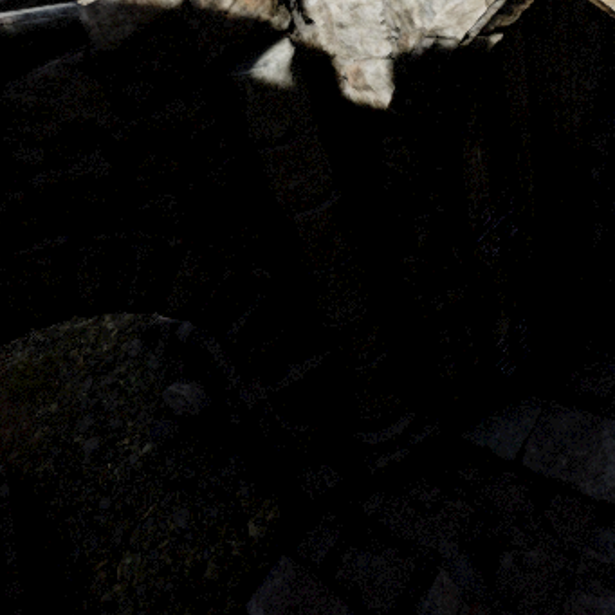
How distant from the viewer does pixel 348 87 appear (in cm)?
357

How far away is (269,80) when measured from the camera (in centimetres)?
313

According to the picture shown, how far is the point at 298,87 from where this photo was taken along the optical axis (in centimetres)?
326

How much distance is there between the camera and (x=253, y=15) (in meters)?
3.10

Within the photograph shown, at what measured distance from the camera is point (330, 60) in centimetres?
349

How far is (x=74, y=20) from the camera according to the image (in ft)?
8.84
